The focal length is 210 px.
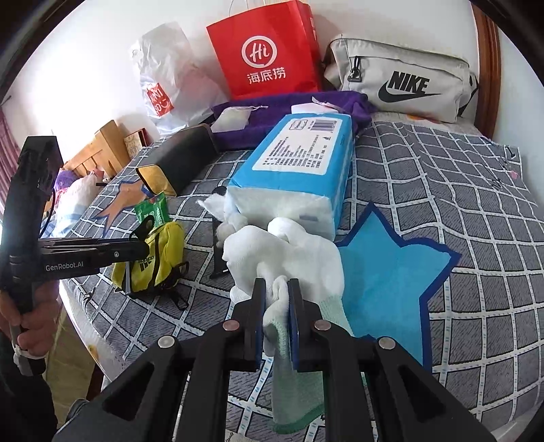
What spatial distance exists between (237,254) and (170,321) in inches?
3.94

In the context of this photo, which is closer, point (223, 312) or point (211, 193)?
point (223, 312)

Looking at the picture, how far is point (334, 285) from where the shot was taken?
5.16 inches

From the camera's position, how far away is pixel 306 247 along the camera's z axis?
138mm

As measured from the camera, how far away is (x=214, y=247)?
0.200 m

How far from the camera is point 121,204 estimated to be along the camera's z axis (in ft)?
1.056

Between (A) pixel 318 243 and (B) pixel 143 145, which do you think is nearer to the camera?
(A) pixel 318 243

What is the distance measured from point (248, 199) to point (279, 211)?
28 millimetres

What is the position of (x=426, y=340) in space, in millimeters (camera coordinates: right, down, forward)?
(103, 75, 102)

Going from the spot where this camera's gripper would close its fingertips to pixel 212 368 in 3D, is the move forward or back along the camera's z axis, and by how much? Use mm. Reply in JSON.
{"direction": "back", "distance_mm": 77}

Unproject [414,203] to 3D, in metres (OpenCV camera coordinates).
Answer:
(0.137, -0.028, 0.175)

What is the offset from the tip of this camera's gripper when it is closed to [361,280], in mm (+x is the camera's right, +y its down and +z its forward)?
(62, 0, 16)

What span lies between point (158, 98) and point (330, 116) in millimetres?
464

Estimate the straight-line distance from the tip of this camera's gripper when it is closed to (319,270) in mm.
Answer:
29

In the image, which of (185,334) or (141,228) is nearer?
(185,334)

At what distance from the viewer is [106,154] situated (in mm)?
765

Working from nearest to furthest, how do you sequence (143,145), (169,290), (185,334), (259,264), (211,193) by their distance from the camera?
(259,264) < (185,334) < (169,290) < (211,193) < (143,145)

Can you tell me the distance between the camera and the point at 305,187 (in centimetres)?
14.7

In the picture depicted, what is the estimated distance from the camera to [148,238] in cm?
18.5

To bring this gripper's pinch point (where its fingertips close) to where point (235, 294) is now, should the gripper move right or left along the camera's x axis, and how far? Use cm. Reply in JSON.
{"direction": "left", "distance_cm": 3.0}

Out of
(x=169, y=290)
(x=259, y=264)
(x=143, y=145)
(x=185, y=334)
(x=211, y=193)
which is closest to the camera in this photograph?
(x=259, y=264)

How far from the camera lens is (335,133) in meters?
0.188

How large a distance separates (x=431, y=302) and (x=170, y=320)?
0.215 metres

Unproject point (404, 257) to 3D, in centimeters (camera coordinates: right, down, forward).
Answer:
(10.1, 2.1, 14.4)

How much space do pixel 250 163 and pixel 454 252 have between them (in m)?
0.201

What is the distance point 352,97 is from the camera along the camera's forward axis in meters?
0.337

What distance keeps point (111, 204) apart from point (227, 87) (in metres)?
0.427
